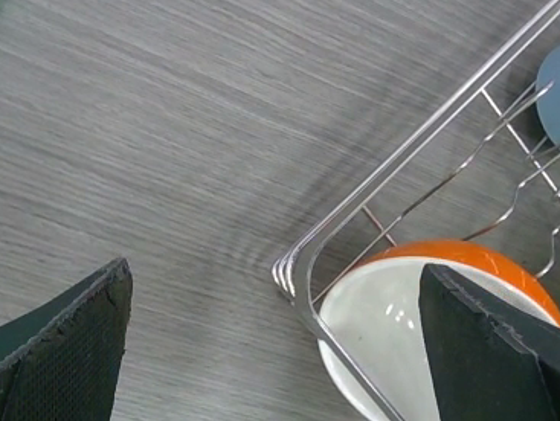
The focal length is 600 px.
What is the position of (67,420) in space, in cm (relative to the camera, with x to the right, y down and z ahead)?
(-3.8, 3.7, 10.7)

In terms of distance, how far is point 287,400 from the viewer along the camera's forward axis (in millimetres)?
325

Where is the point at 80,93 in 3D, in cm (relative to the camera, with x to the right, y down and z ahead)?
(-10.1, -5.9, 30.6)

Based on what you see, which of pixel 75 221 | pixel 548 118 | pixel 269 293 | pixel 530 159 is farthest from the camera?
pixel 530 159

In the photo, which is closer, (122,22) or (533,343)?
(533,343)

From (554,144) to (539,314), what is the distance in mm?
172

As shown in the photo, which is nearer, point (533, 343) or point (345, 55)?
point (533, 343)

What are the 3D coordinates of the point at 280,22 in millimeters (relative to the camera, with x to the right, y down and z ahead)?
(0, -108, 343)

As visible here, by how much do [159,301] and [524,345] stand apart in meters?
0.239

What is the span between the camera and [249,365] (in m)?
0.320

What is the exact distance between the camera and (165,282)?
0.311m

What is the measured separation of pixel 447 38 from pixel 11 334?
341mm

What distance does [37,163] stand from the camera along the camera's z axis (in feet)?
0.973

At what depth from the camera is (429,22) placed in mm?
375

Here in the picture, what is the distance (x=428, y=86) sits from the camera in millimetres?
370

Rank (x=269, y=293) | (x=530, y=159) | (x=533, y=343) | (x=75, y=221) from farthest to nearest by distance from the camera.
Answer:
1. (x=530, y=159)
2. (x=269, y=293)
3. (x=75, y=221)
4. (x=533, y=343)

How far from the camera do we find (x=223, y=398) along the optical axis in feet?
1.030

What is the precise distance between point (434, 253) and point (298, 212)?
4.42 inches

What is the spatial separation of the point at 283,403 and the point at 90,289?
219 millimetres

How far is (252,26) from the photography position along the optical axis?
1.108 feet

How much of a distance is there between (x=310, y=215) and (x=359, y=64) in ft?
0.317

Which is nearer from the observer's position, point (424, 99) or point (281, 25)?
point (281, 25)

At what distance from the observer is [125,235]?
306mm
